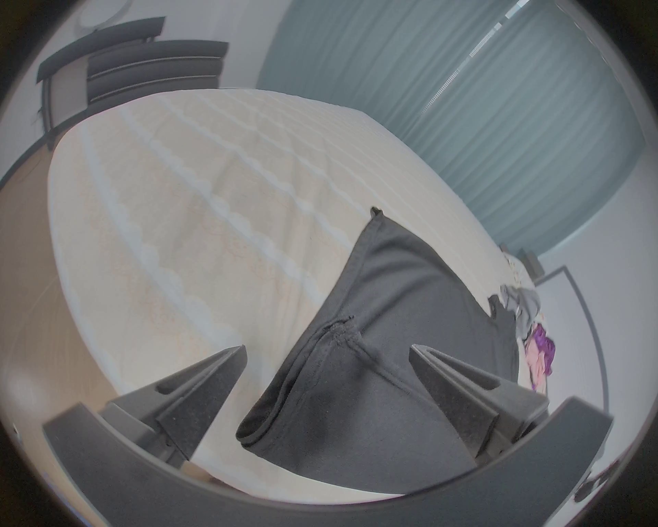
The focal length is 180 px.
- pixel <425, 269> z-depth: 9.9 in
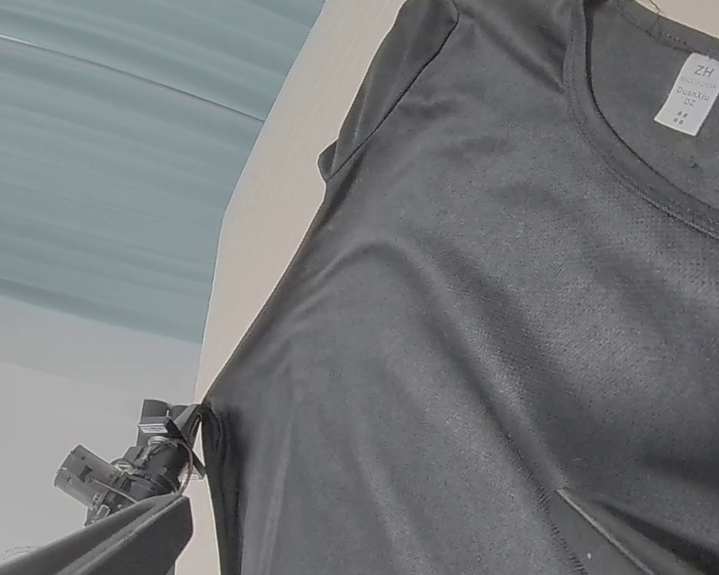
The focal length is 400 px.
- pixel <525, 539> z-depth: 4.9 in
